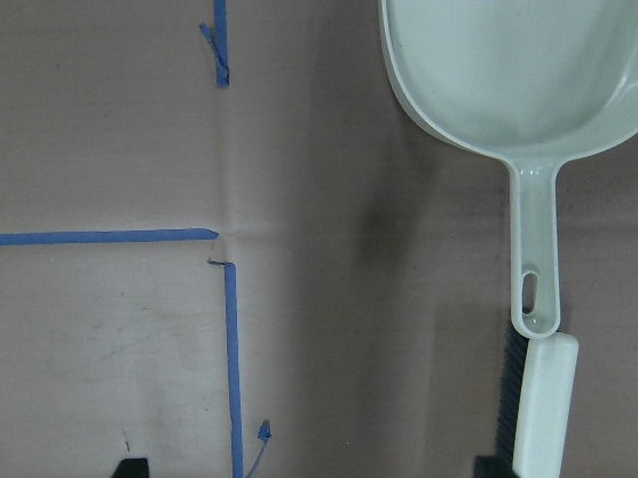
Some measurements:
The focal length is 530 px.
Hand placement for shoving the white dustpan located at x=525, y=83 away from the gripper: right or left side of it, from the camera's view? Left
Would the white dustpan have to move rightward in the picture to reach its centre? No
